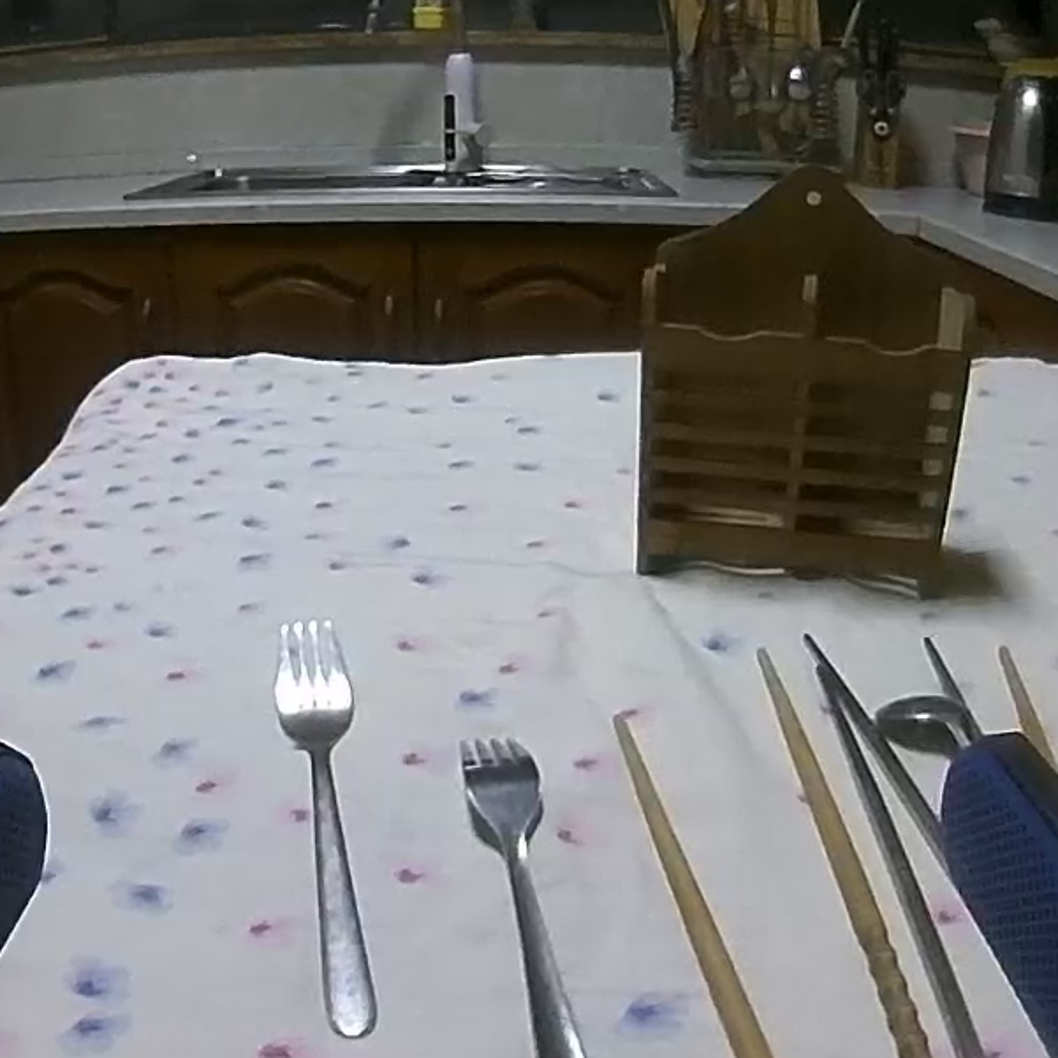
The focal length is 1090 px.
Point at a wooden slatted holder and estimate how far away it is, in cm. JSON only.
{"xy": [808, 345], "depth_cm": 45.3}
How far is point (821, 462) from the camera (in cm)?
47.0
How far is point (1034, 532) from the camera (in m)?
0.533
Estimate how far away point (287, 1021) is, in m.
0.245
